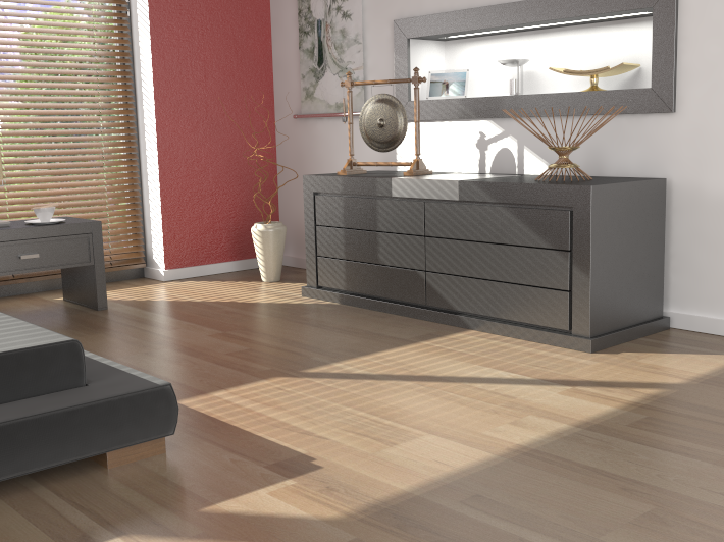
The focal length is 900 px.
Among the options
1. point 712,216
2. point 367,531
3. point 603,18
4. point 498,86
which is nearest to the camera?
point 367,531

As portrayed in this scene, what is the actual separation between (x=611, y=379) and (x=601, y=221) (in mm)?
630

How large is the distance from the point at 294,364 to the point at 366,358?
264mm

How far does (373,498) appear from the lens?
2.03m

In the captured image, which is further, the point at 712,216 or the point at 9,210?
the point at 9,210

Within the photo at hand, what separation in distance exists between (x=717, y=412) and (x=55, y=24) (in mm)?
3837

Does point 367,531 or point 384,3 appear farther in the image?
point 384,3

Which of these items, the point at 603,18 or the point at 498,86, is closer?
the point at 603,18

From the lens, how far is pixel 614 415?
2.55 m

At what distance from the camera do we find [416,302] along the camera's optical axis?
3.95 meters

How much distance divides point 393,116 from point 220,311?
1217mm

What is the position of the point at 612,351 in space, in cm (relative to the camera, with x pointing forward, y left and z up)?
(326, -91, -30)

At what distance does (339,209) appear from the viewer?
14.0ft

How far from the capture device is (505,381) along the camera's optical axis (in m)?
2.93

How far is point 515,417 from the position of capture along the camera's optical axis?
2.56 m

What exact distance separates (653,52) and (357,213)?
147 cm

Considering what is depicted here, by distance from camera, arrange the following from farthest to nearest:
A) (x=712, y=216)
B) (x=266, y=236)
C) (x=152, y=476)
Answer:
(x=266, y=236), (x=712, y=216), (x=152, y=476)

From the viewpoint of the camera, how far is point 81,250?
4.26m

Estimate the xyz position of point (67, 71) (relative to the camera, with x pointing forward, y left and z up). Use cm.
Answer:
(487, 156, 106)

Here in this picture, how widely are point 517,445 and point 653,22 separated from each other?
1996 millimetres

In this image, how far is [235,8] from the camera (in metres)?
5.27

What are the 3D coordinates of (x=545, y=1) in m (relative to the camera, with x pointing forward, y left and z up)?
(3.89, -0.79, 1.17)

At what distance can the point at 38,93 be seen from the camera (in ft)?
15.6
